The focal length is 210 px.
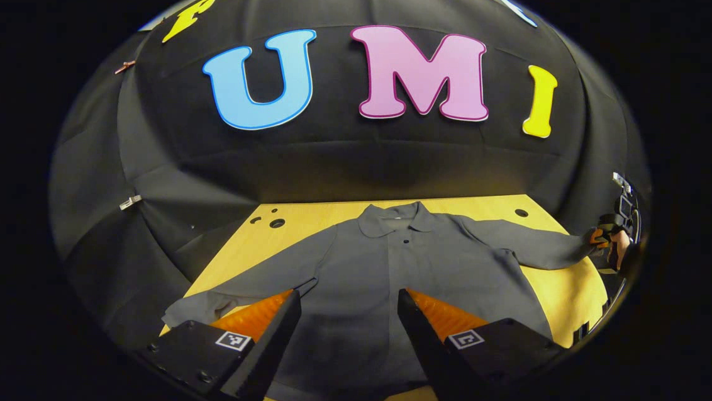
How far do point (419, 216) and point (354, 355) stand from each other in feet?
1.48

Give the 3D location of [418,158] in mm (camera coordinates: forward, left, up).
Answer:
(551, -181, 138)

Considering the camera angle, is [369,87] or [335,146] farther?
[335,146]

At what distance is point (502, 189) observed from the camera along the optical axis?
0.61 meters

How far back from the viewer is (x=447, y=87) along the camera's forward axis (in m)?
0.39

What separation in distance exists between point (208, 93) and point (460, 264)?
0.85 metres

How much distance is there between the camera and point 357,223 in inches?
22.46

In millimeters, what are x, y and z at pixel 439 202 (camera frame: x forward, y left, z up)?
(651, -289, -6)

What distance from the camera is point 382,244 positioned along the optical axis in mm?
483

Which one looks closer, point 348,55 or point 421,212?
point 348,55

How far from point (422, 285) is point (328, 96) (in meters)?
0.53

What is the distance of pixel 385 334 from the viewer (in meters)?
0.26

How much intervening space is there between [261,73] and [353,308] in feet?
2.14

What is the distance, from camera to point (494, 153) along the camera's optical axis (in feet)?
1.68

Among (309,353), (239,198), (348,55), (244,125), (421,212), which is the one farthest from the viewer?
(239,198)

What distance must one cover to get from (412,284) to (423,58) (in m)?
0.57

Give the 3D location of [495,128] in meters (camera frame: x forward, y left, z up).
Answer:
(0.451, -0.409, 0.241)

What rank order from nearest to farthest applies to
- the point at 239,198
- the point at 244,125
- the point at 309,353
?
the point at 309,353, the point at 244,125, the point at 239,198

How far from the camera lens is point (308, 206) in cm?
69.6

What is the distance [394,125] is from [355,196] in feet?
0.98

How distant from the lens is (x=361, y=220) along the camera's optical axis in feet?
1.90

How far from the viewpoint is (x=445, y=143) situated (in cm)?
50.8

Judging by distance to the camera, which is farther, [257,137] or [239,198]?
[239,198]
